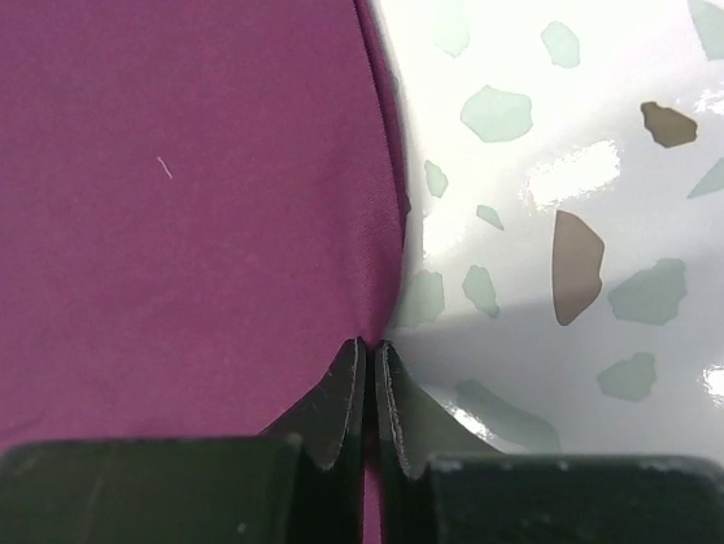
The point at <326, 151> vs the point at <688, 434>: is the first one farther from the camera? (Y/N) Y
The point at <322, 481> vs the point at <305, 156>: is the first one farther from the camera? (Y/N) N
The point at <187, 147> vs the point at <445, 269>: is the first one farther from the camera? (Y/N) Y
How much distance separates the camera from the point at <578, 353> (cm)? Approx. 12.3 cm
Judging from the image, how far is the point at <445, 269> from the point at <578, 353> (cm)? Approx. 4.0 cm
